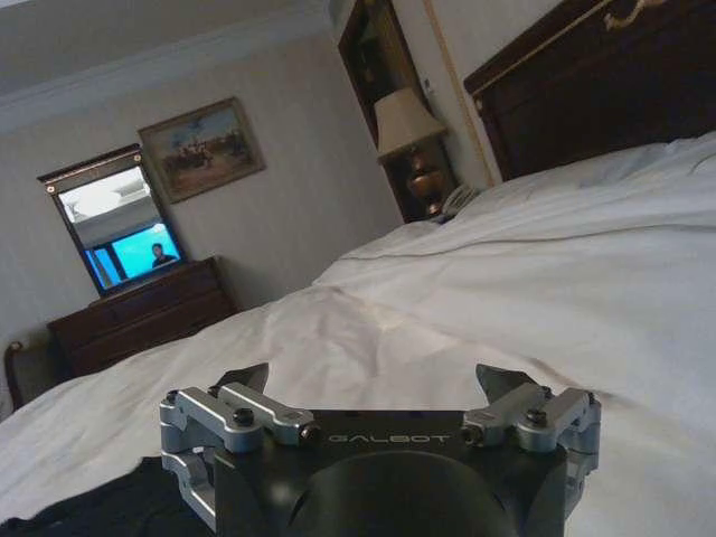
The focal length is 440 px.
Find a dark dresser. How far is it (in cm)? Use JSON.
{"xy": [165, 310], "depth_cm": 300.1}
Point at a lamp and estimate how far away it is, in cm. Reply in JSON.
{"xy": [406, 125], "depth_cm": 235.1}
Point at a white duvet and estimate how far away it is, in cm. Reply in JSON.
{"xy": [577, 282], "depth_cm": 40.9}
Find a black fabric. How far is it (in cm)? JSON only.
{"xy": [140, 503], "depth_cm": 50.5}
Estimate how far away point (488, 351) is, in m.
0.52
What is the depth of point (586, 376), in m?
0.33
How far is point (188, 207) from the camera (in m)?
3.48
